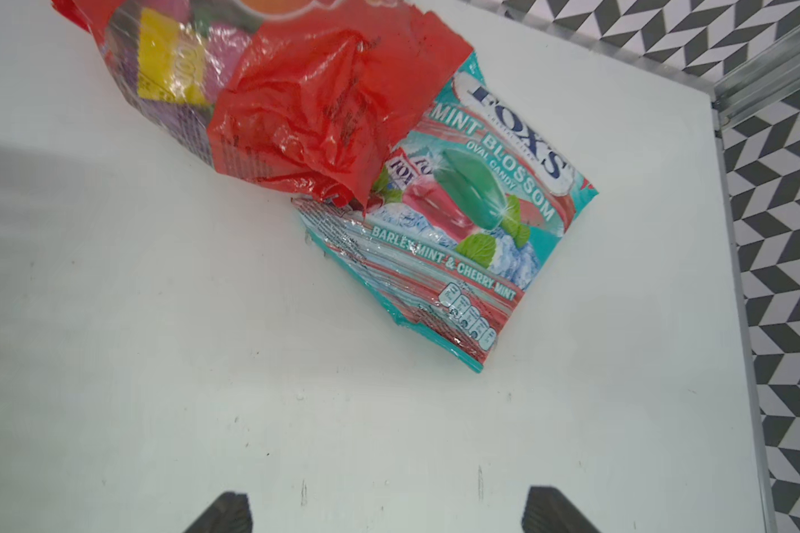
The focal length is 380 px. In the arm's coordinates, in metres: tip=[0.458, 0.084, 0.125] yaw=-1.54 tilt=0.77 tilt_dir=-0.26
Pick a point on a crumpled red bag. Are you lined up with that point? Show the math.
Crumpled red bag: at (292, 81)
Spot straight below the gripper: (306, 447)
Gap right in the image ≈ -0.022 m
Gap up in the image ≈ 0.146 m
Image right, in the arm's axes = (cos(yaw), sin(yaw)) = (cos(-1.54), sin(-1.54)) = (0.031, -1.000)
Image up, in the arm's axes = (-sin(yaw), cos(yaw)) = (1.000, 0.031)
Move = gap right × image right + gap up × image up = -0.022 × (0.031, -1.000) + 0.146 × (1.000, 0.031) = (0.145, 0.027) m
Goal = tip + move = (0.458, 0.084) + (0.145, 0.027) = (0.603, 0.111) m
Distance to move = √(0.145² + 0.027²) = 0.147 m
Lined up (within 0.02 m)? 0.147 ≥ 0.02, so no
